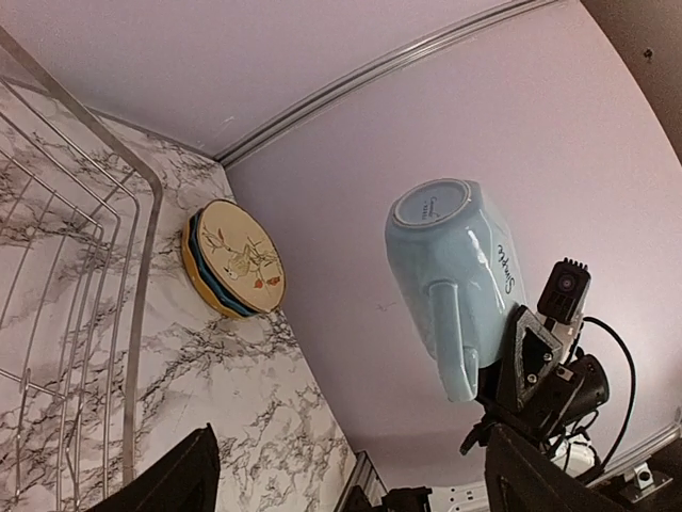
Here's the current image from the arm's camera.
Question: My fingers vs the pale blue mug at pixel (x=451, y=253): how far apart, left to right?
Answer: right by 5.3 cm

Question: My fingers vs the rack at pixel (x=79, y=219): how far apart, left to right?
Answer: left by 30.4 cm

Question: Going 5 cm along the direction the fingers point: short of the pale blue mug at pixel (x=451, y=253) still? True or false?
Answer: true

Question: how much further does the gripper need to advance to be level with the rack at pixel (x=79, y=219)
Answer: 25.3 cm

